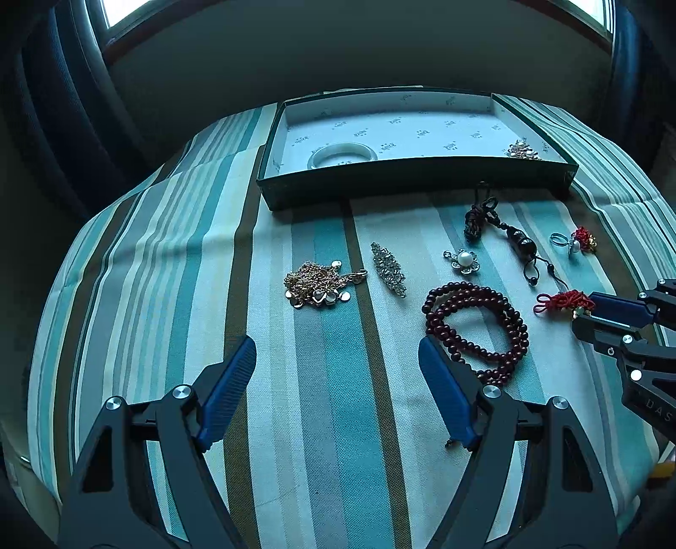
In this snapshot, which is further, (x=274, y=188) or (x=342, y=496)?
(x=274, y=188)

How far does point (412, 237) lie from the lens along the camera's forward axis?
0.18 m

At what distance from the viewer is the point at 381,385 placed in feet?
0.43

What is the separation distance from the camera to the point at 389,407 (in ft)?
0.40

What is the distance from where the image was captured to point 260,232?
20.6 centimetres

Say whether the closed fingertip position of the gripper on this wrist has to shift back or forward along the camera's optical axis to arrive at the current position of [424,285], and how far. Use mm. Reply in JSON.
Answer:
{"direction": "forward", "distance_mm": 30}

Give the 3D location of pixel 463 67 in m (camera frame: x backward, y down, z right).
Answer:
(-0.494, -0.585, 0.356)

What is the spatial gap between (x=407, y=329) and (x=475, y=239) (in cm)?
9.0

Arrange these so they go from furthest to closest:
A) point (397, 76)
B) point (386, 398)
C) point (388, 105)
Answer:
point (397, 76), point (388, 105), point (386, 398)

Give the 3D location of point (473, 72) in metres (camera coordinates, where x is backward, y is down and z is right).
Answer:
(-0.502, -0.584, 0.396)

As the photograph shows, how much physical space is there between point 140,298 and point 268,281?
13.2 centimetres

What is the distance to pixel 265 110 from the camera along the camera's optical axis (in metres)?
0.45

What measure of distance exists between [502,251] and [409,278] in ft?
0.26

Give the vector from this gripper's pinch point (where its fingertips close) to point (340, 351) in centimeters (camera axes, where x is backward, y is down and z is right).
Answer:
(-1.4, 1.0, 0.2)

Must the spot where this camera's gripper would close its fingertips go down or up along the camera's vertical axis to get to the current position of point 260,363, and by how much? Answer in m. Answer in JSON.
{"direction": "down", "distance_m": 0.020}

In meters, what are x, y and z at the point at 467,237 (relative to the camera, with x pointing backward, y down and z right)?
(-0.174, -0.026, 0.096)

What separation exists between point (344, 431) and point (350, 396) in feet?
0.07

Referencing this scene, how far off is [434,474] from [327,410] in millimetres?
69

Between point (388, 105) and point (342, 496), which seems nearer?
point (342, 496)

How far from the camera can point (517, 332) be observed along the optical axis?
12.6 centimetres

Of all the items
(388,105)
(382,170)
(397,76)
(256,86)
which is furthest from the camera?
(256,86)

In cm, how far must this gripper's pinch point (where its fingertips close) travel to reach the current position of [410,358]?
4.4

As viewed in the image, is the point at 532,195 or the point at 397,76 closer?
the point at 532,195

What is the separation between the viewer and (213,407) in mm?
68

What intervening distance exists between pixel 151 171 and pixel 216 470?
35.77 inches

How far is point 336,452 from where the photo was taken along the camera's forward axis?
112mm

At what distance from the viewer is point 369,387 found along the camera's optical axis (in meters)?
0.13
